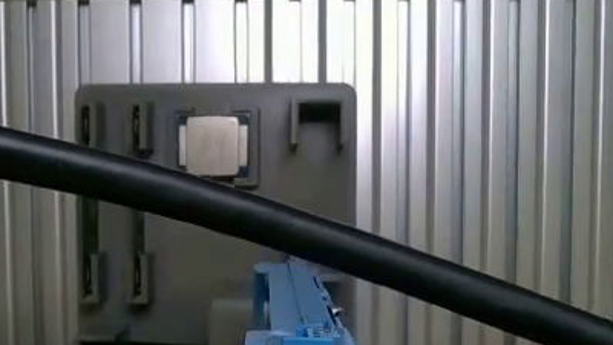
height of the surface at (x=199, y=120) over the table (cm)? ~1.8 centimetres
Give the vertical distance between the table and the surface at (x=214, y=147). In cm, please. ~1.8 centimetres
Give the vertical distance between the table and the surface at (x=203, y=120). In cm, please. ~1.8 centimetres
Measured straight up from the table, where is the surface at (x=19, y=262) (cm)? ~0.0 centimetres
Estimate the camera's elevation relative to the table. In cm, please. ~45.1 centimetres
